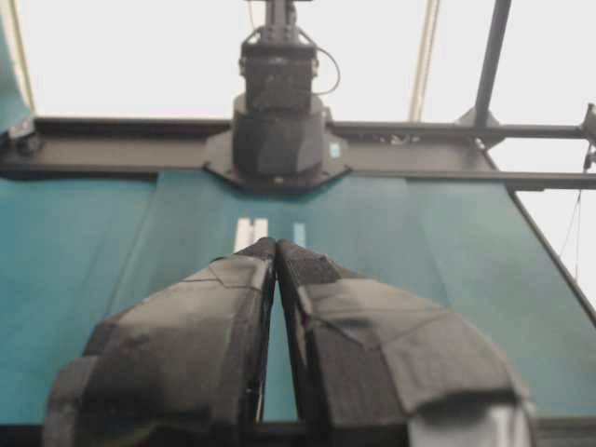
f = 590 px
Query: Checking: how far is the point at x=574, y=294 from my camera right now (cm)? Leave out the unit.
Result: 58.3
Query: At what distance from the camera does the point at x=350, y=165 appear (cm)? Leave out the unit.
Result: 80.3
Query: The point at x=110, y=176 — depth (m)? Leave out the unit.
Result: 0.774
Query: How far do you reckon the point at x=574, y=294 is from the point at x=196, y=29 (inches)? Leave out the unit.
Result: 29.2
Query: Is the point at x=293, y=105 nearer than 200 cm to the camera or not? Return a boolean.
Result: true
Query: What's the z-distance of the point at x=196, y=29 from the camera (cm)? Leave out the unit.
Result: 102.2
